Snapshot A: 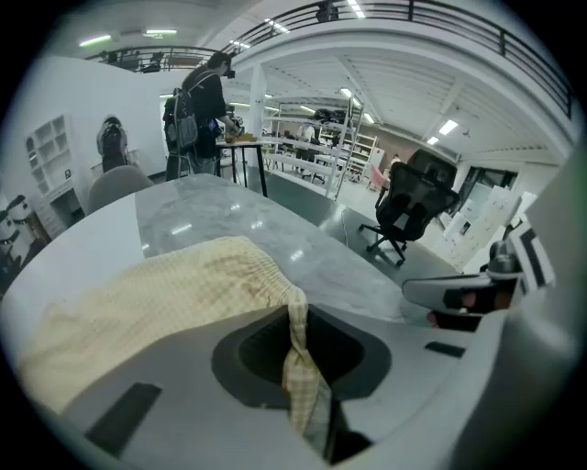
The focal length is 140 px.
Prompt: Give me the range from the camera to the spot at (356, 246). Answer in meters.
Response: About 1.43m.

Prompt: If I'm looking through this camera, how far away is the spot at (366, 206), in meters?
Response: About 2.81m.

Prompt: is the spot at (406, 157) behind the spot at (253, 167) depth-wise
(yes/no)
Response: Yes.

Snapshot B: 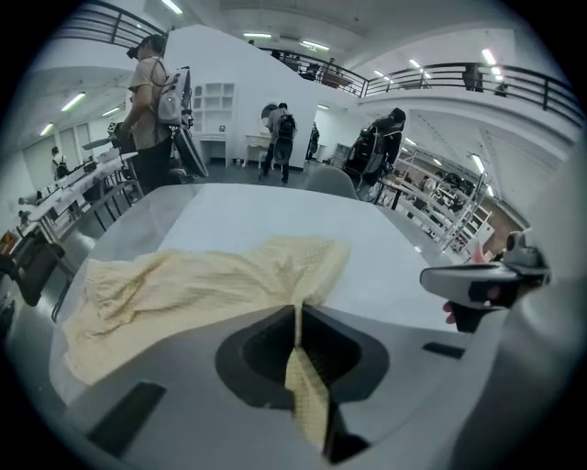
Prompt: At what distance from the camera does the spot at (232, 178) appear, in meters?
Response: About 2.37m.

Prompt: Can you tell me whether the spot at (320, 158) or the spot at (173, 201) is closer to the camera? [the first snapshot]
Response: The spot at (173, 201).

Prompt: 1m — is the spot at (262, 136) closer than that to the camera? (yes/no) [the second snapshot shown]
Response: No.

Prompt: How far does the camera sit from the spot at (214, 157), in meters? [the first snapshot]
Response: About 0.97m.

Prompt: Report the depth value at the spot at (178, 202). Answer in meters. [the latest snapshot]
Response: About 0.32m.

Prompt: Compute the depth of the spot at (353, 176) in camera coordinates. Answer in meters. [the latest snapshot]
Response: About 1.27m.

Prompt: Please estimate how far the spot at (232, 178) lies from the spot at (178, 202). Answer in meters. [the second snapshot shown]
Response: About 2.45m.

